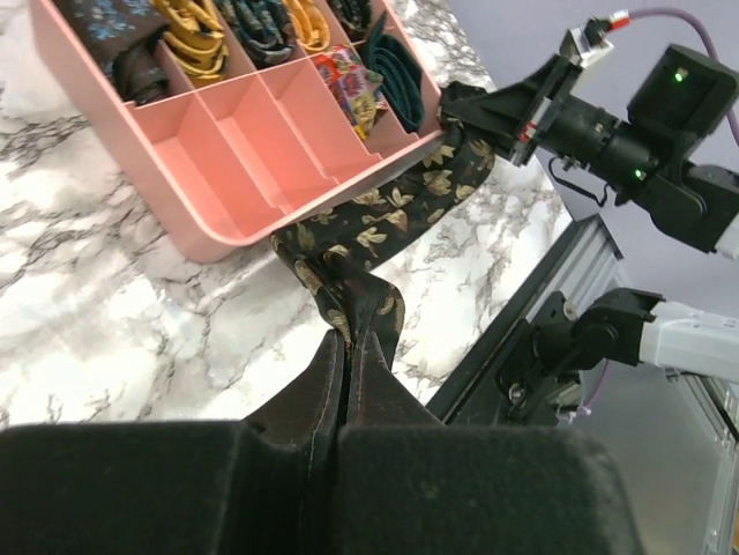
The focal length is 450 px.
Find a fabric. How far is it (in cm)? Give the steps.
Position in the image: (383, 52)
Edges: (371, 32), (423, 116)
Apparent size = √((423 - 371)² + (116 - 32)²) = 99 px
True size ≈ 9.6 cm
Distance = focal length · true size / apparent size = 450 · 9.6 / 99 = 43.6 cm
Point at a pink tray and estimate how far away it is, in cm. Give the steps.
Position in the image: (232, 158)
Edges: (202, 261), (239, 45)
Apparent size = √((239 - 202)² + (261 - 45)²) = 219 px
True size ≈ 17.6 cm
Distance = focal length · true size / apparent size = 450 · 17.6 / 219 = 36.2 cm
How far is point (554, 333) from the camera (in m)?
0.556
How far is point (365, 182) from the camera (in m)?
0.404
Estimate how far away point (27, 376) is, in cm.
29.0
